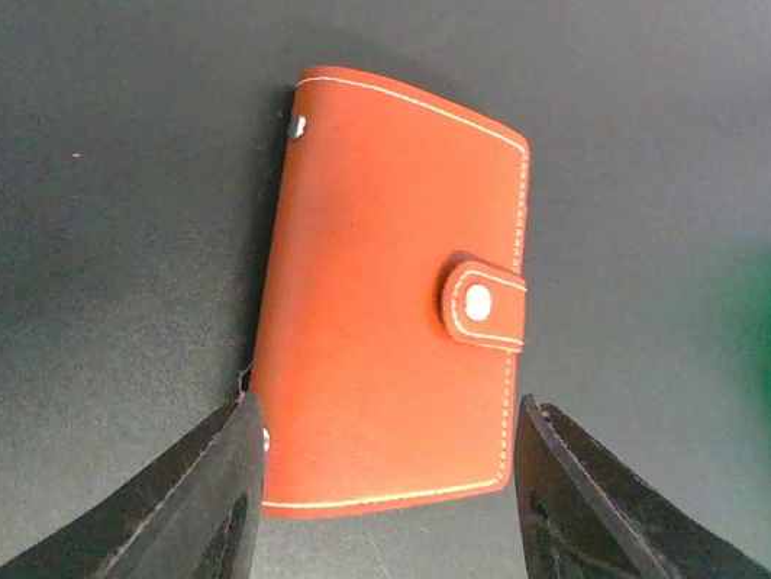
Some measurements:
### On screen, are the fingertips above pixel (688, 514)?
Yes.

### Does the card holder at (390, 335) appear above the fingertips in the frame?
Yes.

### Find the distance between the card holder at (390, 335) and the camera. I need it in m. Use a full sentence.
The depth of the card holder at (390, 335) is 0.141 m.

